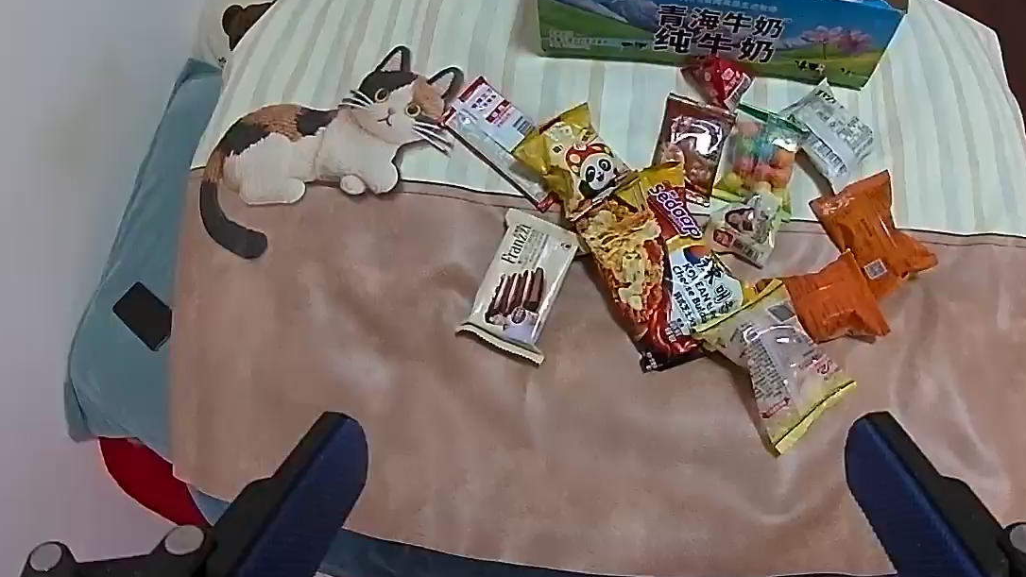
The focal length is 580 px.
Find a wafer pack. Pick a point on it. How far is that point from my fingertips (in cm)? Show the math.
Where the fingertips would meet: pixel (598, 397), depth ≈ 13.1 cm
Wafer pack: pixel (518, 288), depth ≈ 46.9 cm
Ahead = object depth - fingertip depth = 46.9 - 13.1 = 33.8 cm
Right of the fingertips ≈ -6.6 cm
Down from the fingertips ≈ -0.1 cm
Distance = √(ahead² + right² + down²) = √(33.8² + (-6.6)² + (-0.1)²) = 34.4 cm
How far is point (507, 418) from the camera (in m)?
0.44
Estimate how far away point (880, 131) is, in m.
0.52
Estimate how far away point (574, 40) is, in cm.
51.5
